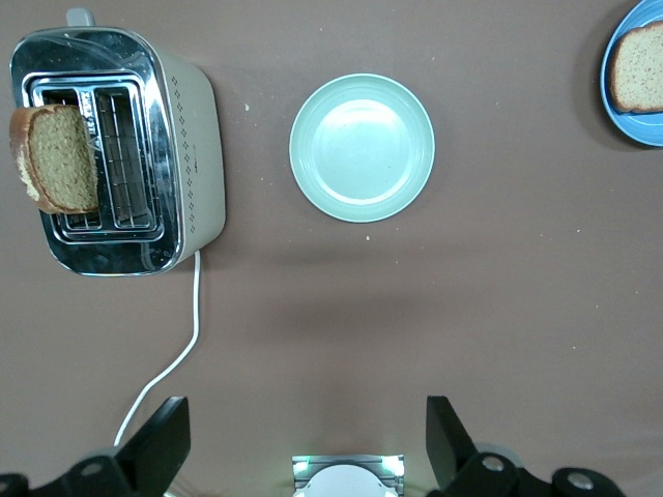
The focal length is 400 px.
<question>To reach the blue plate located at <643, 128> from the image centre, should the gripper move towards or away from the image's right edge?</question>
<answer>towards</answer>
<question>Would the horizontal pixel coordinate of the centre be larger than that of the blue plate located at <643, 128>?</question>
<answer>no</answer>
